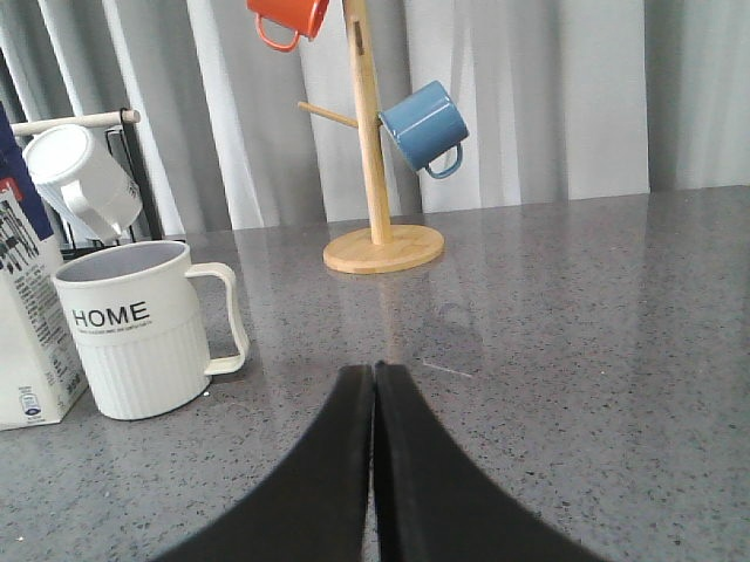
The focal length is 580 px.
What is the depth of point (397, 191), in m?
0.76
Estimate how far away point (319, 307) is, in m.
0.51
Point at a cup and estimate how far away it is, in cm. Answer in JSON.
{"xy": [129, 299], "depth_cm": 34.2}
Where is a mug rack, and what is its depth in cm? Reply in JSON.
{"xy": [118, 123], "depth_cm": 61.3}
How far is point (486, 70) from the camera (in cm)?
69.0
